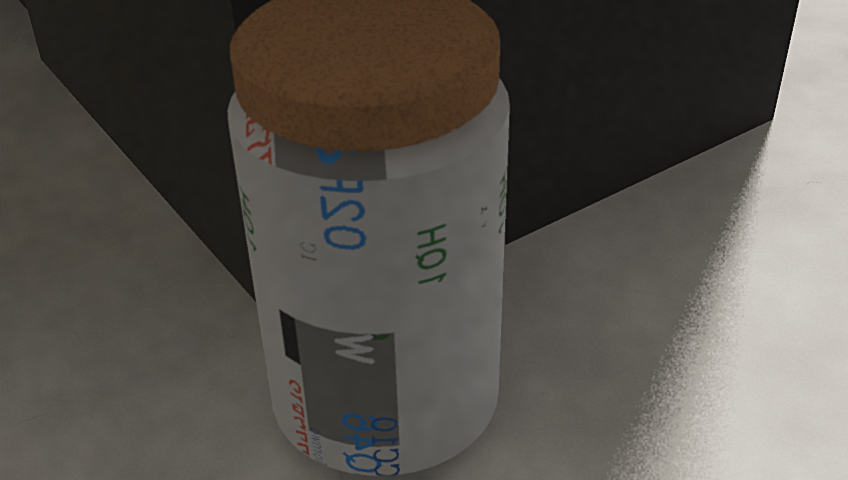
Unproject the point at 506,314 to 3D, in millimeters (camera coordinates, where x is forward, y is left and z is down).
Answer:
(367, -29, 27)

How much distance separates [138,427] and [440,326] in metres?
0.116

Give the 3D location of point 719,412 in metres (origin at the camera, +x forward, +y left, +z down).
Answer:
(0.328, -0.094, 0.055)

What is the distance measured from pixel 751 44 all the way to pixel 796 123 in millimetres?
57

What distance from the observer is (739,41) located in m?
0.422

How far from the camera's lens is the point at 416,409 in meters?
0.288

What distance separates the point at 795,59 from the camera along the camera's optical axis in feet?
1.680

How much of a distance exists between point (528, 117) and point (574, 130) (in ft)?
0.089

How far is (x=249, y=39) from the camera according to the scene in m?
0.252

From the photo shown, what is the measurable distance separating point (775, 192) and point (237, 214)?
0.220 m

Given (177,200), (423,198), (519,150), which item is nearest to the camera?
(423,198)

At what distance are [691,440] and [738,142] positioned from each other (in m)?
0.179

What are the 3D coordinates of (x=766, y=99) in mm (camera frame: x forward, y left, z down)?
(456, -152, -62)

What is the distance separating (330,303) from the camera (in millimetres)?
263

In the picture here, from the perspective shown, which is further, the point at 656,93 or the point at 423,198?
the point at 656,93

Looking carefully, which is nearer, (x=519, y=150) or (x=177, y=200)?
(x=519, y=150)

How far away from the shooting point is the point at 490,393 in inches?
12.24

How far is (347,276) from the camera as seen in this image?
25.7cm

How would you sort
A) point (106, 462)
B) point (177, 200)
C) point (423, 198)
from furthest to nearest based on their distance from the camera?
point (177, 200) > point (106, 462) > point (423, 198)

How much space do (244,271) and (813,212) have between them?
8.86 inches

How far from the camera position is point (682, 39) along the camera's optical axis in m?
0.399

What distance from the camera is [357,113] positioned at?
0.231 m
